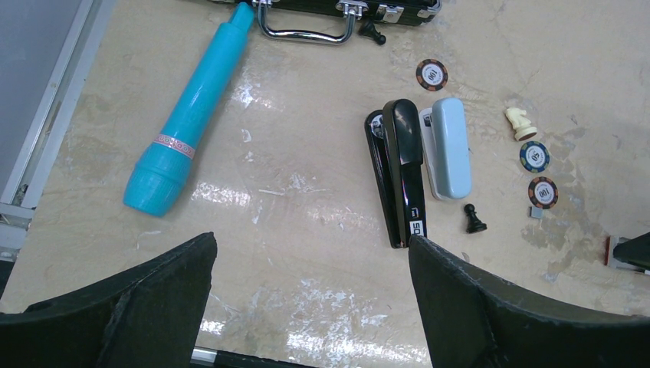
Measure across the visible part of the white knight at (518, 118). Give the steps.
Physical size ≈ 4.2 cm
Edges: (514, 107), (527, 138)
Size in pixels = √((527 - 514)² + (138 - 107)²) = 34 px
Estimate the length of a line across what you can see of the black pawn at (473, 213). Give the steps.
Physical size ≈ 3.1 cm
Edges: (471, 204), (477, 231)
Size in pixels = √((477 - 471)² + (231 - 204)²) = 28 px
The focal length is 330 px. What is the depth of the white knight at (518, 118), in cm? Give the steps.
Distance = focal length · physical size / size in pixels = 330 · 4.2 / 34 = 40.8 cm
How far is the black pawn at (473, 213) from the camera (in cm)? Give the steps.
Distance = focal length · physical size / size in pixels = 330 · 3.1 / 28 = 36.5 cm
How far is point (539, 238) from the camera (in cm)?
39.0
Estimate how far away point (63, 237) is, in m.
0.30
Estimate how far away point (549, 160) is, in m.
0.41
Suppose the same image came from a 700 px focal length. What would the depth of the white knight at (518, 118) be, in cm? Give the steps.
Distance = focal length · physical size / size in pixels = 700 · 4.2 / 34 = 86.5 cm
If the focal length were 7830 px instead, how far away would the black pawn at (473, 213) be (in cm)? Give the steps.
Distance = focal length · physical size / size in pixels = 7830 · 3.1 / 28 = 866.9 cm
